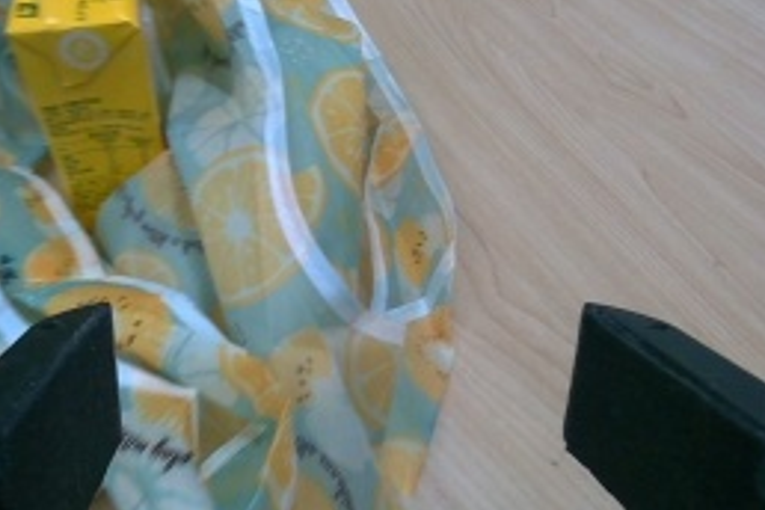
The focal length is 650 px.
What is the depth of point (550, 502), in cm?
22.4
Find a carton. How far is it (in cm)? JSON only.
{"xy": [75, 22], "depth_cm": 19.6}
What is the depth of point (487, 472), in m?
0.229
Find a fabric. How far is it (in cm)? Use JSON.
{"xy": [265, 256], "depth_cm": 19.8}
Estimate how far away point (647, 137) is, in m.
0.324
